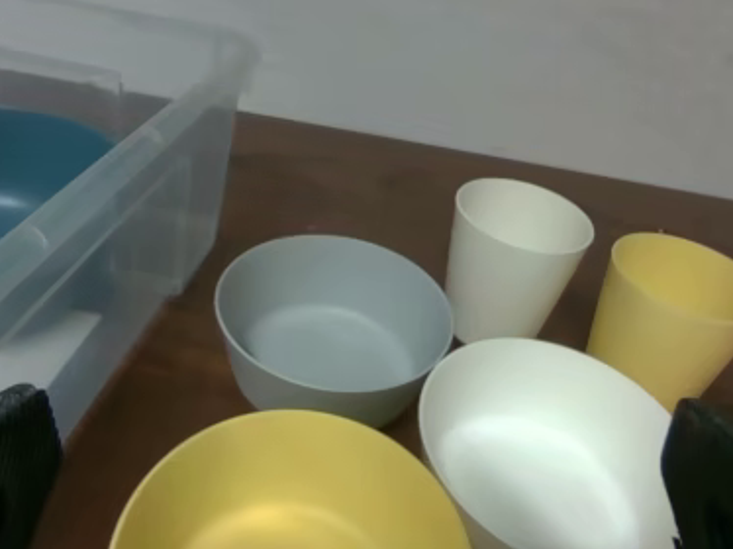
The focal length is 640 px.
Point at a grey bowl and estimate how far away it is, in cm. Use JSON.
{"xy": [332, 310], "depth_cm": 38.0}
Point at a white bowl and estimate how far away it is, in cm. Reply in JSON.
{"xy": [541, 424], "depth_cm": 31.9}
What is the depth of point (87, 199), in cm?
21.1
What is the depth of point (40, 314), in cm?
21.6
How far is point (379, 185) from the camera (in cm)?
53.8
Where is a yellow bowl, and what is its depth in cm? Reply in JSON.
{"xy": [289, 491], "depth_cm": 26.2}
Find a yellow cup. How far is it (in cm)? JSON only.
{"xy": [702, 326], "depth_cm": 29.1}
